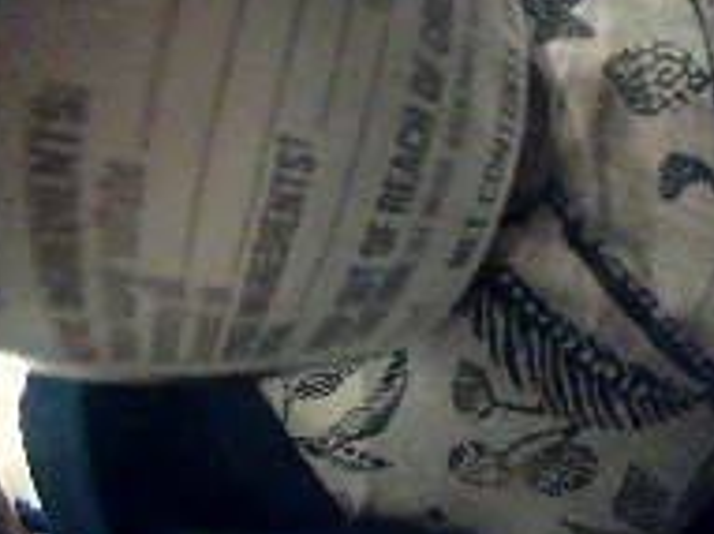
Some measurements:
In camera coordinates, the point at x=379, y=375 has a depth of 82 millimeters.
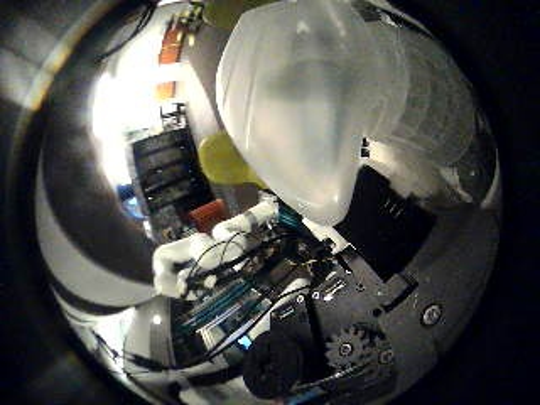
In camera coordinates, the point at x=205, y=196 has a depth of 3419 millimeters.
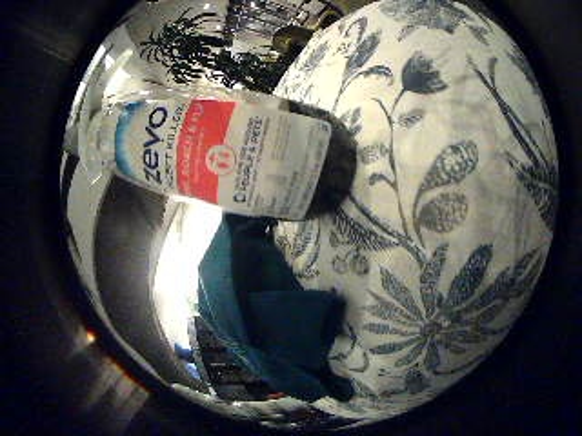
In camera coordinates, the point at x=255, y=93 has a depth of 65 millimeters.
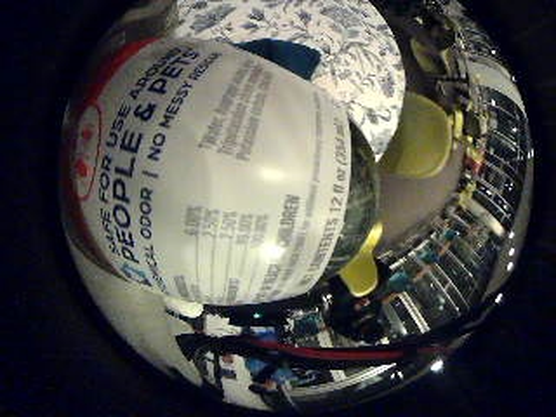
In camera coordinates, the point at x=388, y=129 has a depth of 350 millimeters.
